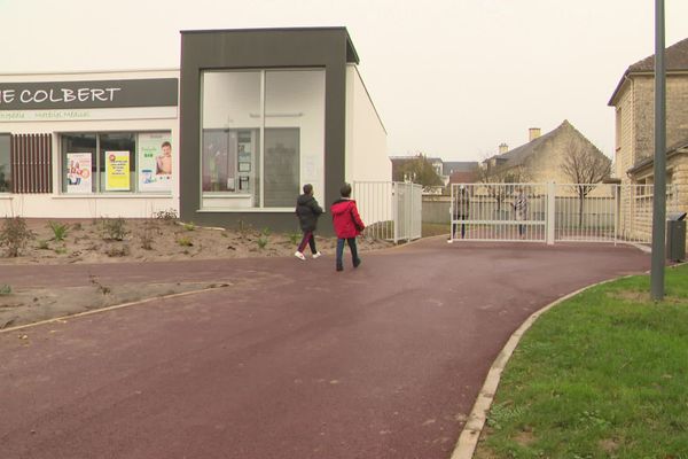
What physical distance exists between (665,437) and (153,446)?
3.06 m

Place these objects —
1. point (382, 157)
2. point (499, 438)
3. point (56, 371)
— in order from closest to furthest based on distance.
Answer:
1. point (499, 438)
2. point (56, 371)
3. point (382, 157)

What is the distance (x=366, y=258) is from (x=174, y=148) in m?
8.72

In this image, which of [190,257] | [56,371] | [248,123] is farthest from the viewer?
[248,123]

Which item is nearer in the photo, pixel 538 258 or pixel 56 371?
pixel 56 371

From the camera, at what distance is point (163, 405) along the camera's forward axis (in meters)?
4.74

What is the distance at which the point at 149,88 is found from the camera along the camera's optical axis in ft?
63.5

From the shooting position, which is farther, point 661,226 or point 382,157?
point 382,157

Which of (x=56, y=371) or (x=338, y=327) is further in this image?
(x=338, y=327)

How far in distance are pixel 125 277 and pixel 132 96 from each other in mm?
10122

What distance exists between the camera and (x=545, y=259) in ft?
46.1

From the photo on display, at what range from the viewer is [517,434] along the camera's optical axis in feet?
13.0

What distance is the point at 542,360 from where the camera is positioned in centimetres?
543

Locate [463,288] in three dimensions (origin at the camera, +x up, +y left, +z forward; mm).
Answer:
(-909, -1845, 9859)

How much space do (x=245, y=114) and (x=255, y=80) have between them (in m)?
0.98

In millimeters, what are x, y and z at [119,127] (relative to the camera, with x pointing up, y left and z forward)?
(3113, 6876, 19641)

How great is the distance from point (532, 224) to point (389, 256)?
622cm

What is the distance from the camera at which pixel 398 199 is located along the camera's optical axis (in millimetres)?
18094

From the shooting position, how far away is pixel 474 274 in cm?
1140

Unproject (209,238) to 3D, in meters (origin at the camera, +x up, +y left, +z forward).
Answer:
(-0.21, 3.25, 15.45)

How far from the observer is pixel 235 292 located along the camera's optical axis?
9.55 metres

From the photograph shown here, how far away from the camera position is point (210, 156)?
1833cm

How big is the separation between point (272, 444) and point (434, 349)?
2.63 meters
